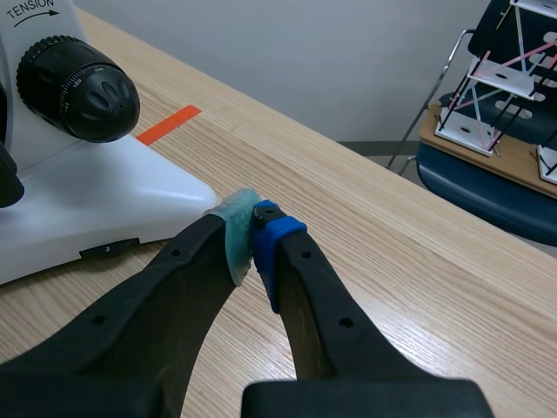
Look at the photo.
Q: For the spot at (528,351) and the spot at (210,279), how much farther from the camera is the first? Report lengths in inches. Digits only.
A: 7.0
Q: Let me know whether the spot at (392,108) is farther from the camera than 20 inches. Answer yes or no.
A: yes
Q: How far does the spot at (437,165) lie from the point of view of this shot? Report lengths in inches. Digits only.
A: 39.2
